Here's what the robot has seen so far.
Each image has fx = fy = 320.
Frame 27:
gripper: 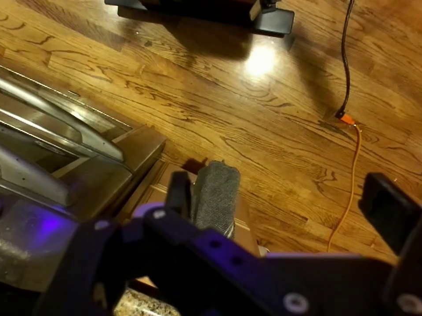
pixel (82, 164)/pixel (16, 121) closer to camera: pixel (82, 164)
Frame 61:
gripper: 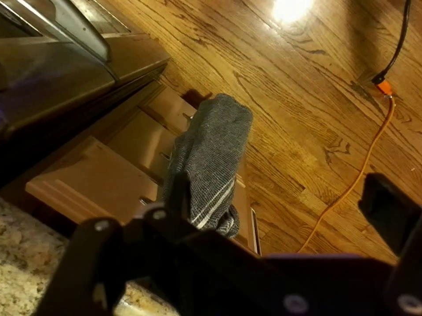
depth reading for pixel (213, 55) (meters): 1.19
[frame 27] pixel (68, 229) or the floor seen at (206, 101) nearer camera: pixel (68, 229)
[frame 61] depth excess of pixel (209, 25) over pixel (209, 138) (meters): 0.59
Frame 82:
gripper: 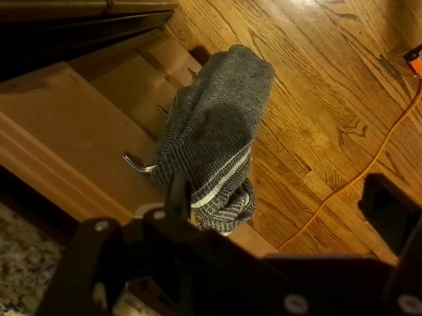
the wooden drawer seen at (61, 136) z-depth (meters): 0.23
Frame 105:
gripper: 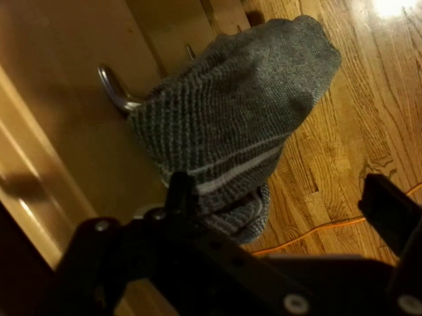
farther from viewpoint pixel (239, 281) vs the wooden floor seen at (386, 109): wooden floor seen at (386, 109)
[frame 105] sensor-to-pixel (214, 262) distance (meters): 0.08
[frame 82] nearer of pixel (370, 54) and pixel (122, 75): pixel (122, 75)
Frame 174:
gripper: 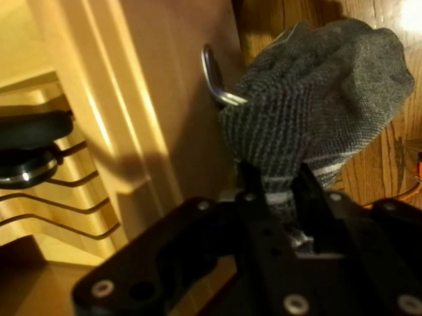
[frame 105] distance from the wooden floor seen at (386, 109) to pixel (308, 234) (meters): 0.52
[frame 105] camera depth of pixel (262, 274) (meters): 0.08
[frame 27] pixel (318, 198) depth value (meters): 1.46
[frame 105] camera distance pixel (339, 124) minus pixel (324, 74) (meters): 0.64
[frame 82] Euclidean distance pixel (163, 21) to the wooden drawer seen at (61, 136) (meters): 0.77
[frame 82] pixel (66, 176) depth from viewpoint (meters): 0.21
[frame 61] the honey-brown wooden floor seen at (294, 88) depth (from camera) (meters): 1.20
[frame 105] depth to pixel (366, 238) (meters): 1.14
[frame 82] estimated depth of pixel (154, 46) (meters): 0.73
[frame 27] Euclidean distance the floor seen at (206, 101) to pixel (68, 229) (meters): 1.01
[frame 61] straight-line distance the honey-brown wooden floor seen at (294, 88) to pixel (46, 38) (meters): 0.90
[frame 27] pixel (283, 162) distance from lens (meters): 1.43
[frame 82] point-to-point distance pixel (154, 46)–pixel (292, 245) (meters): 1.03
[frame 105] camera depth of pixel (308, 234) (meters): 1.20
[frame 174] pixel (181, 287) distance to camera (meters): 0.11
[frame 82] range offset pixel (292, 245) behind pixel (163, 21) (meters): 0.48
